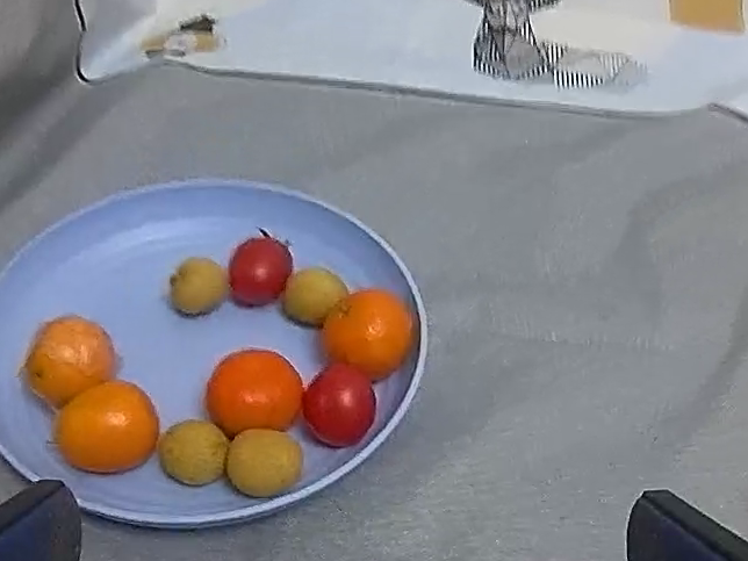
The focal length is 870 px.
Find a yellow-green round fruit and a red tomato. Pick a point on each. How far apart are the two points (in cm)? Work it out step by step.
Yellow-green round fruit: at (264, 459), depth ~ 31.8 cm
Red tomato: at (342, 402), depth ~ 33.4 cm
Offset in the image plane ~ 3.5 cm
Depth offset = 33.4 - 31.8 = 1.6 cm
Straight-line distance = sqrt(offset in the image plane**2 + depth offset**2) = sqrt(3.5**2 + 1.6**2) = 3.8 cm
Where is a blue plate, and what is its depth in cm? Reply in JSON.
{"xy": [103, 265], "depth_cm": 40.8}
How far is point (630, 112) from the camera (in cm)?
52.4
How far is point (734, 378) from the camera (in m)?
0.373
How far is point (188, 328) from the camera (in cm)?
38.7
